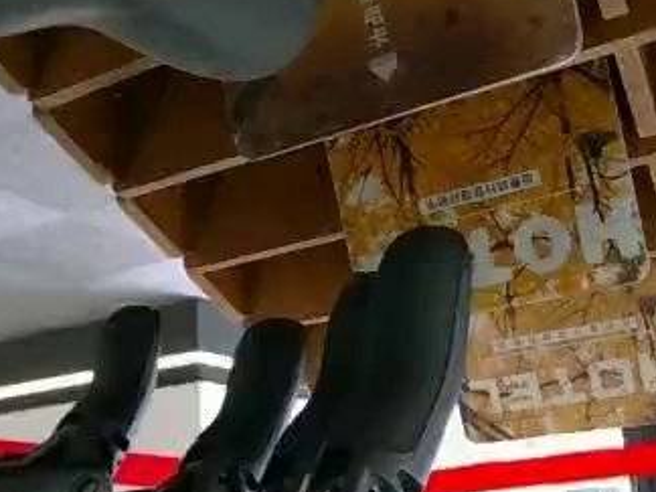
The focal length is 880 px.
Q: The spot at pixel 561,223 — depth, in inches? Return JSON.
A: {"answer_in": 6.1}
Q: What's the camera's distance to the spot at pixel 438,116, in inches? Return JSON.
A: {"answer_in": 6.5}
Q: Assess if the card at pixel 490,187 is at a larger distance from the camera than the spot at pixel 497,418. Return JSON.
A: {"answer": false}
